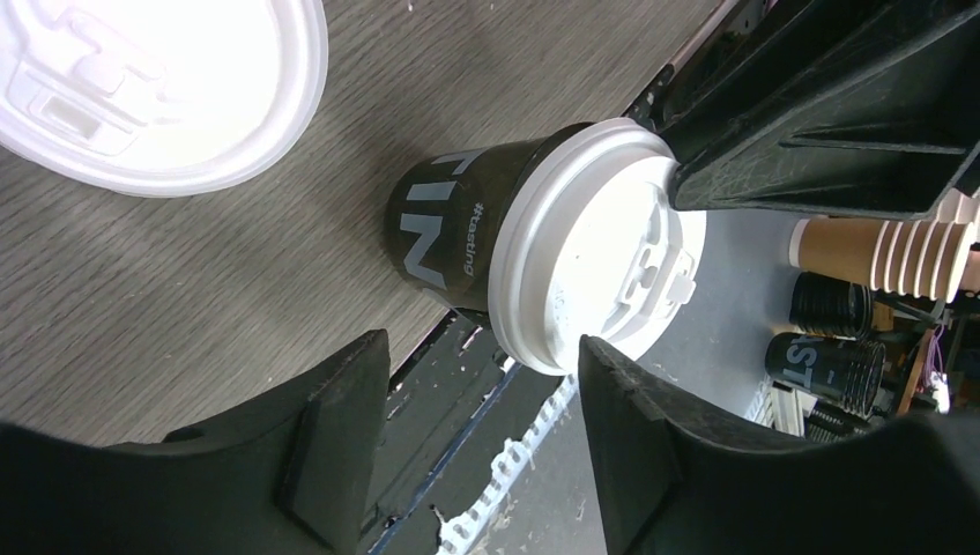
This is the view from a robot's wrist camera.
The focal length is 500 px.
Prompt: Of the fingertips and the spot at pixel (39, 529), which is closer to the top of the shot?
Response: the fingertips

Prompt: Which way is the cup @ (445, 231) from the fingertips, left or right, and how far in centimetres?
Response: 1.4 to the left

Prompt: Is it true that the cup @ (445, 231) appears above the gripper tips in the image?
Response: yes

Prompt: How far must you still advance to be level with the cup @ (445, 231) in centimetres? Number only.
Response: 4.9

